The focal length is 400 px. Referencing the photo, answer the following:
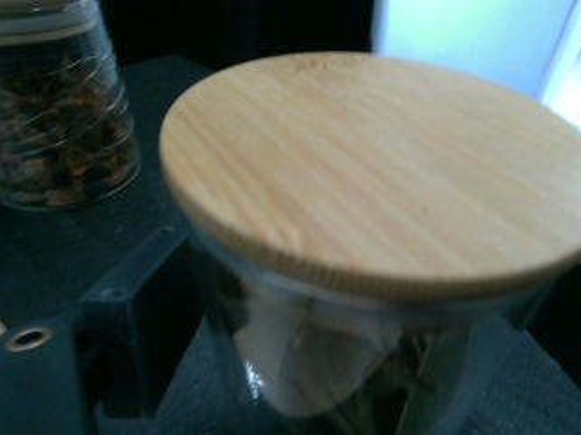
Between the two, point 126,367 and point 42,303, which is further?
point 42,303

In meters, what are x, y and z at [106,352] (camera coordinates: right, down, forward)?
(-0.030, 0.022, 0.068)

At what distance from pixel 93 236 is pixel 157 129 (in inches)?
3.68

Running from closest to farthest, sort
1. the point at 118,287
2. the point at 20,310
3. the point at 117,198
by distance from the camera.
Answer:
the point at 118,287
the point at 20,310
the point at 117,198

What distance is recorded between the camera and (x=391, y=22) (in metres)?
1.60

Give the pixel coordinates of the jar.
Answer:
[349, 361]

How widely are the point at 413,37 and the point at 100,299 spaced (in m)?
1.79

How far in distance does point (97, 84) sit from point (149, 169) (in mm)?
50

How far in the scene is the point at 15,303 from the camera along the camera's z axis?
0.14m

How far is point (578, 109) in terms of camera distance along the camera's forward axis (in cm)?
232.5

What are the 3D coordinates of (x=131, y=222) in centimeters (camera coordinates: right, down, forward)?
(-6.7, 0.2, 17.5)

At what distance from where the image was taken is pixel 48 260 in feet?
0.52

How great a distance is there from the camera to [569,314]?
7.4cm

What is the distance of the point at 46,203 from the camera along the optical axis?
0.587 feet

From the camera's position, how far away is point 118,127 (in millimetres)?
182

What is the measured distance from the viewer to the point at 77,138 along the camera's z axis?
170 mm

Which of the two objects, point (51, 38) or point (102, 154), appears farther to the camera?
point (102, 154)
